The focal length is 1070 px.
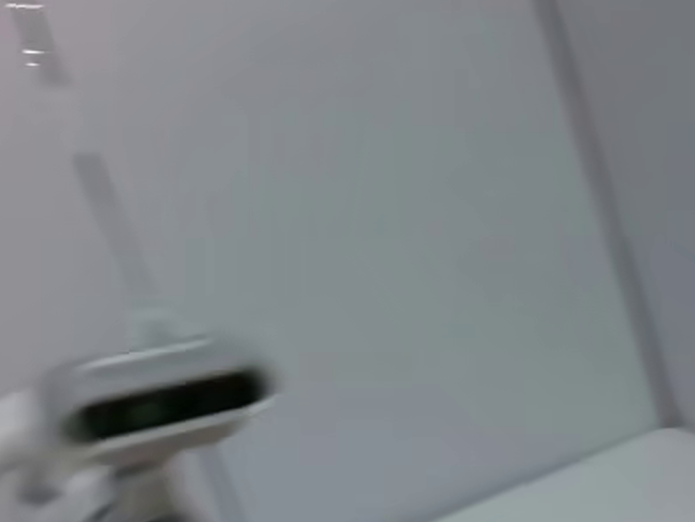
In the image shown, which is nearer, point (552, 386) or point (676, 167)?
point (676, 167)

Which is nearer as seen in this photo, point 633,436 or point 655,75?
point 655,75

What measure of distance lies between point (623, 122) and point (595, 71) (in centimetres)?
5.2

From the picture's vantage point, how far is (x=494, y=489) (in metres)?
0.960

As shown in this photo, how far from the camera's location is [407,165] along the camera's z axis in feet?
2.998

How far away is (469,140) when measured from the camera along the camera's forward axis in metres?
0.923

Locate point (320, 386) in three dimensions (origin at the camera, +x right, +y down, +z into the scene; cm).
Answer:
(-2.3, 10.8, 91.8)

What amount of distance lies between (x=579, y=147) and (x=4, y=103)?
0.474 m

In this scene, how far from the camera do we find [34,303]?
0.863m

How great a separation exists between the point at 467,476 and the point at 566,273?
0.205 m

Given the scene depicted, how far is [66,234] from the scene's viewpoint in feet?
2.830

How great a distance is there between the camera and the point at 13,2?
837mm

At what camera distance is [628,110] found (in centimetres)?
86.8

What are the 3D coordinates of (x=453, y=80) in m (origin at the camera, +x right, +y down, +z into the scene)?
(0.090, -0.153, 0.915)

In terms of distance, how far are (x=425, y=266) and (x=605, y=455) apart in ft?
0.808

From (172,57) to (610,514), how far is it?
0.502 metres

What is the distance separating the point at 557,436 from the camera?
96.8 cm

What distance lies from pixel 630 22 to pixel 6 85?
47.5cm

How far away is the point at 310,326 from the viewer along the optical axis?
0.911 metres

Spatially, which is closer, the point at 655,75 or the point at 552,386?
the point at 655,75

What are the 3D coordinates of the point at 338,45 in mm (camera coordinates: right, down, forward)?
(-7, -176, 892)
